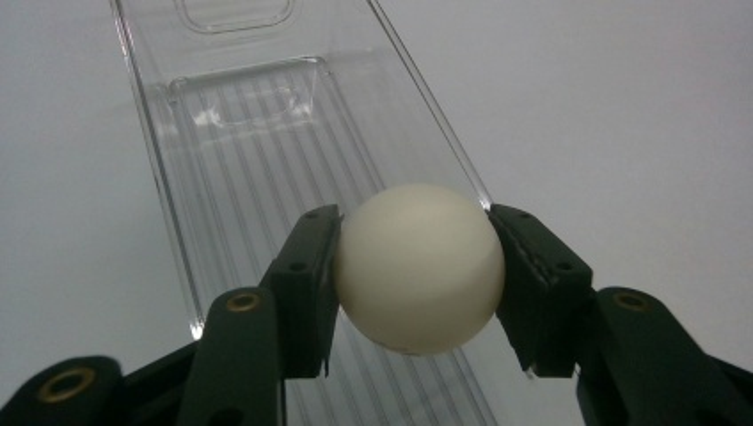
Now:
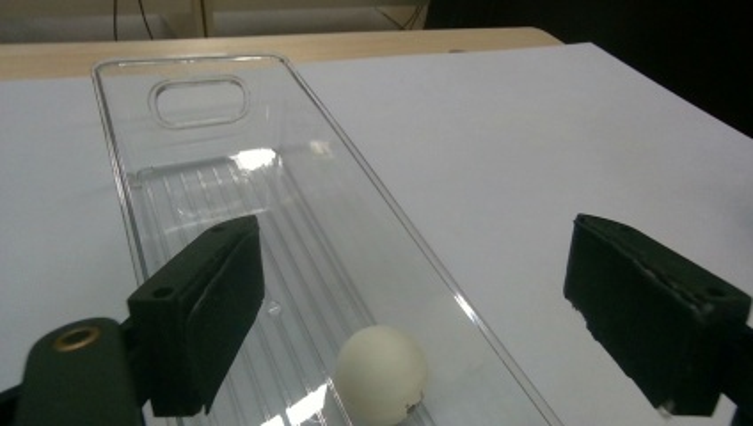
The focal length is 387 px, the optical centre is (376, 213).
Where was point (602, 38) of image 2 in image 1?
out of view
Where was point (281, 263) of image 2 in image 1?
[326, 197]
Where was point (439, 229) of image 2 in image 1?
[501, 165]
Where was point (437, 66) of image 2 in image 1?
out of view
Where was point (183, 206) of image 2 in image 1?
[220, 120]
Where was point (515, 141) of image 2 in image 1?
[606, 51]
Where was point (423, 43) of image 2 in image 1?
out of view
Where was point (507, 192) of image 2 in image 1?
[585, 121]
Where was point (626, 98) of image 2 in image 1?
out of view
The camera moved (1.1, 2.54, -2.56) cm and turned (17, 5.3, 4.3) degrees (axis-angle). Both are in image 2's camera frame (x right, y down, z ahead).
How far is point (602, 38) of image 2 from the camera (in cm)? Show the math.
In image 1: out of view, so can't triangulate
Depth by eye ≈ 101.5 cm
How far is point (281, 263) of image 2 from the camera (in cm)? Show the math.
In image 1: (326, 197)
Lens distortion: small
Without the rotation = (326, 197) rotated by (-17, -5.3, -4.3) degrees = (290, 320)
Parallax in y = 320 − 263 = 57 px
Pixels from centre = 320 − 213 = 107 px
Depth = (focal length × move down − pixels from centre × move ahead) / parallax = (387 × 2.54 − 107 × (-2.56)) / 57 = (982.98 − (-273.92)) / 57 = 1256.9 / 57 = 22.1 cm
